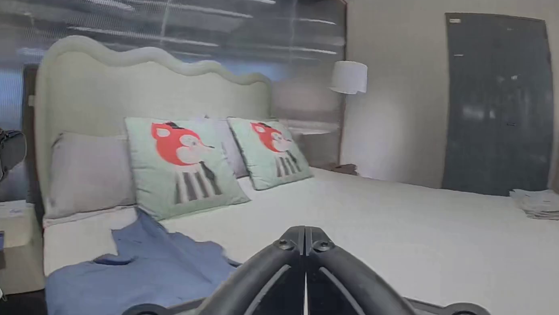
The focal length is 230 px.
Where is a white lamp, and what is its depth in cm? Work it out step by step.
Pixel: (349, 76)
Edge pixels: (332, 74), (366, 81)
Apparent size = sqrt((366 - 332)^2 + (81 - 74)^2) = 35 px
True size ≈ 35.4 cm
Distance = focal length * true size / apparent size = 230 * 35.4 / 35 = 232.6 cm
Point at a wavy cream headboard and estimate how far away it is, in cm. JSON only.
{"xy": [146, 83], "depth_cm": 93.0}
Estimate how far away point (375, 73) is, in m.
2.865
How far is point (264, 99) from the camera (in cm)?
167.3
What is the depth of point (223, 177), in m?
0.783
